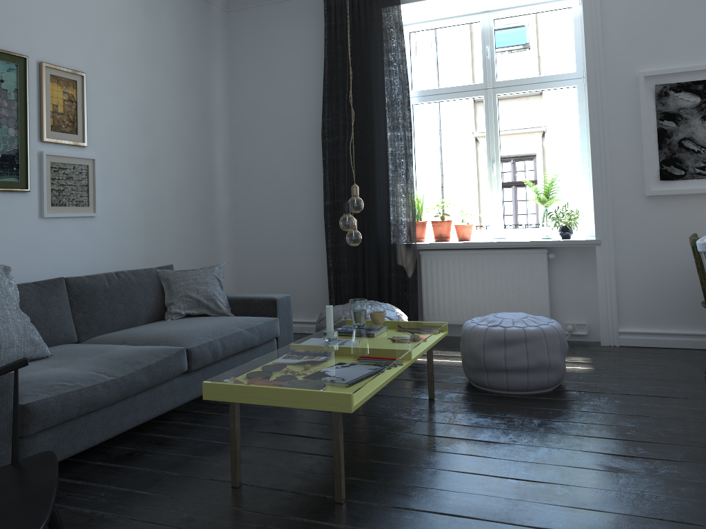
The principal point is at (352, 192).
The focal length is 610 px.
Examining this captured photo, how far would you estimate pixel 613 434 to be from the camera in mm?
2663

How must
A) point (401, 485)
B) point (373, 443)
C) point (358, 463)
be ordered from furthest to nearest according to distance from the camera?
point (373, 443) → point (358, 463) → point (401, 485)

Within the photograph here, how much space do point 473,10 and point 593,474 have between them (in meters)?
3.99

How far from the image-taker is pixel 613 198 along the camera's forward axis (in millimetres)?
4426

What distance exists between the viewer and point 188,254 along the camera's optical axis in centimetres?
501

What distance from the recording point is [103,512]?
6.90 ft

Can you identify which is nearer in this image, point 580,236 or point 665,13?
point 665,13

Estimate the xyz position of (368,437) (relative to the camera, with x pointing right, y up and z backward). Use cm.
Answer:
(7, -110, -273)

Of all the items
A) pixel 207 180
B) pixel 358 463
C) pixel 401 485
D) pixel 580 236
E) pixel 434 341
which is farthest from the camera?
pixel 207 180

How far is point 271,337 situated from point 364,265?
4.35 feet

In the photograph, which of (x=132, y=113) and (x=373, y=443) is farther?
(x=132, y=113)

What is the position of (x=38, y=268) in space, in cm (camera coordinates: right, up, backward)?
(-190, -46, -366)

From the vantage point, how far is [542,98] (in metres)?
5.10

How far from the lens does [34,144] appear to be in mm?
3681

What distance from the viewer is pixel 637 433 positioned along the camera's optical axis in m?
2.66

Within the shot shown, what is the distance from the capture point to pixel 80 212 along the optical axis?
3968 mm

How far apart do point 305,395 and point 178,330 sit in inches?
60.6

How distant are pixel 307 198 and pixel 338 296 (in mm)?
914

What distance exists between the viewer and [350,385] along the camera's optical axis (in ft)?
29.5

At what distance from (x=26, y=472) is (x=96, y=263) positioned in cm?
273

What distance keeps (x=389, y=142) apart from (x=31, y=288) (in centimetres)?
281

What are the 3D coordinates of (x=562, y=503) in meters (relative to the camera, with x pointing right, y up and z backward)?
(0.71, -1.05, -2.05)

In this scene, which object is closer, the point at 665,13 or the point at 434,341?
the point at 434,341
